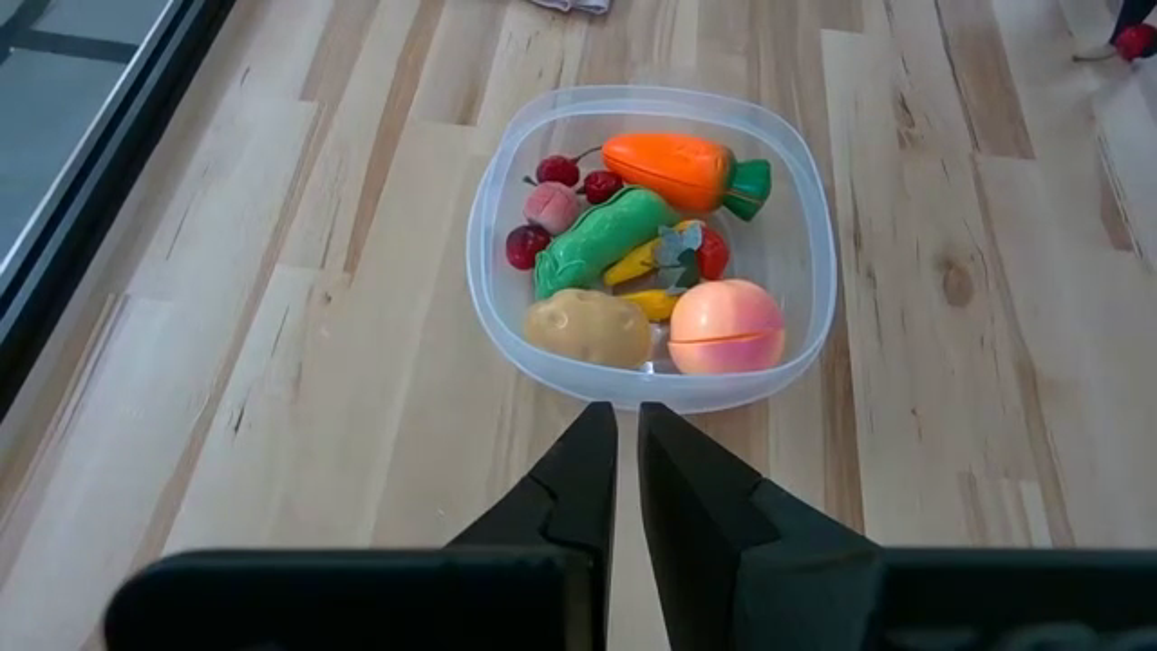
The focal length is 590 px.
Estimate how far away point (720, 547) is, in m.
0.063
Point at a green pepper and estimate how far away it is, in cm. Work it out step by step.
Location: (604, 239)
Endpoints: (534, 298), (656, 196)
Size in the image = √((656 - 534)² + (298 - 196)²) = 159 px
Real size ≈ 8.2 cm
Distance from the camera = focal length × real size / size in the image = 590 × 8.2 / 159 = 30.4 cm
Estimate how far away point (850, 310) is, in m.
0.323
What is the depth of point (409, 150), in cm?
35.5
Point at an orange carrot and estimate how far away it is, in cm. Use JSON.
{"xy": [666, 170], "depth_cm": 30.6}
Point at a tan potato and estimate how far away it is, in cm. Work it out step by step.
Location: (586, 326)
Endpoints: (529, 314), (651, 338)
Size in the image = √((651 - 529)² + (338 - 314)²) = 124 px
Real size ≈ 6.1 cm
Distance from the camera = focal length × real size / size in the image = 590 × 6.1 / 124 = 29.0 cm
